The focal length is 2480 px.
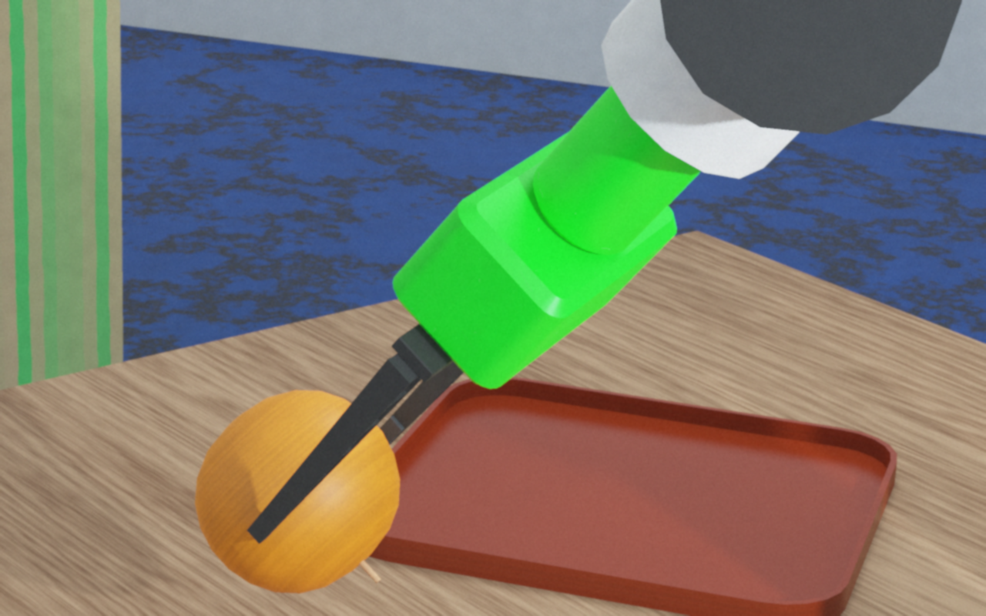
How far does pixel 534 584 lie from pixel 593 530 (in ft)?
0.206

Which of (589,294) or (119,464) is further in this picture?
(119,464)

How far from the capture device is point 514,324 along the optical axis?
0.833 metres

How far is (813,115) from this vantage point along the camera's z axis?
2.445 ft

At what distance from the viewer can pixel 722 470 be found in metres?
1.222

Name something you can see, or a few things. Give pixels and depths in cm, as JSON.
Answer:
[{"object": "tray", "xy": [638, 500], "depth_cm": 118.4}]

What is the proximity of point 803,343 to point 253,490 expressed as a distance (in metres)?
0.533

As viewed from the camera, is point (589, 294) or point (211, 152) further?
point (211, 152)

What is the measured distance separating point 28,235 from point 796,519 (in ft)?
4.920

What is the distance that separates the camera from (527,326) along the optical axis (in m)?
0.831

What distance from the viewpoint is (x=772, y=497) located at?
3.914 ft

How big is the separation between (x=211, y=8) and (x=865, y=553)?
3596 mm

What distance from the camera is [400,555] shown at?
1113 mm

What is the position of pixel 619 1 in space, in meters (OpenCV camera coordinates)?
(0.222, -0.537, 4.345)

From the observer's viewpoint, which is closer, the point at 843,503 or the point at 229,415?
the point at 843,503

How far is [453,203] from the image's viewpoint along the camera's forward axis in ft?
12.213

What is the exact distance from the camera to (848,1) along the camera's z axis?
2.400 ft

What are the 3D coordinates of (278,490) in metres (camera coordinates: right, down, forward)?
(-0.081, 0.069, 0.939)
